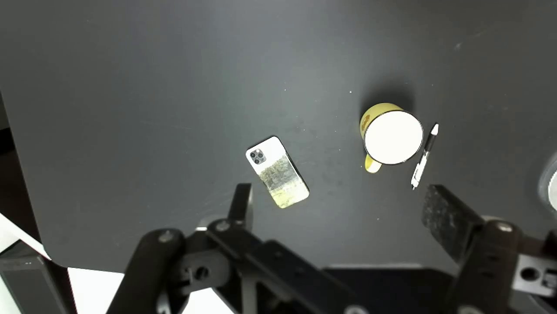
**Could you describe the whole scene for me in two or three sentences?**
A dark tabletop is seen from above, with a phone lying near the middle and a yellow mug with a white interior to its right. A pen lies beside the mug, and part of a pale object shows at the right edge. Black gripper parts stretch across the bottom of the view.

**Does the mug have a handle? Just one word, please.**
Yes

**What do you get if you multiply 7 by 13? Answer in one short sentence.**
Multiplying 7 by 13 gives 91.

**Please tell me the depth of the phone @ (278,172) as seen from the camera.**
0.657 m

**Give the depth of the surface at (162,182) relative to the camera.**
0.693 m

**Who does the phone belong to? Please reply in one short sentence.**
I can't tell from the photo who owns it.

